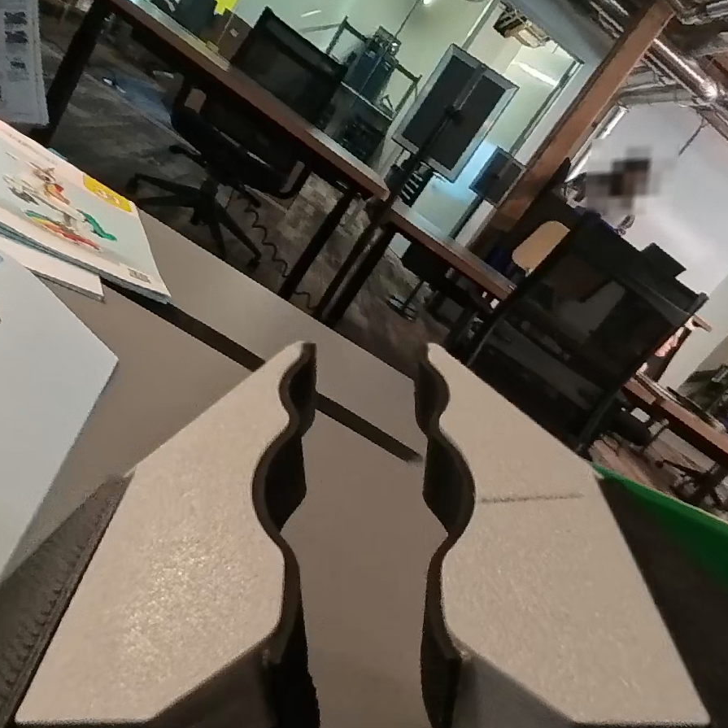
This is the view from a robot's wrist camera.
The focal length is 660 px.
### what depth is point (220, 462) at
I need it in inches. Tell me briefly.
The range from the camera to point (220, 462) is 3.8 inches.

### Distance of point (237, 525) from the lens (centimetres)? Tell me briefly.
The range from the camera to point (237, 525) is 8.5 centimetres.

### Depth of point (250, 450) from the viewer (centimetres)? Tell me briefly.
The z-distance from the camera to point (250, 450) is 10.0 centimetres.

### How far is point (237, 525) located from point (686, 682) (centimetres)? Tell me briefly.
The distance separating point (237, 525) and point (686, 682) is roughly 5.5 centimetres.

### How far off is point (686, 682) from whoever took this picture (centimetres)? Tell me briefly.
Point (686, 682) appears at a camera distance of 6.5 centimetres.

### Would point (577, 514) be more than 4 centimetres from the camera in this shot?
yes

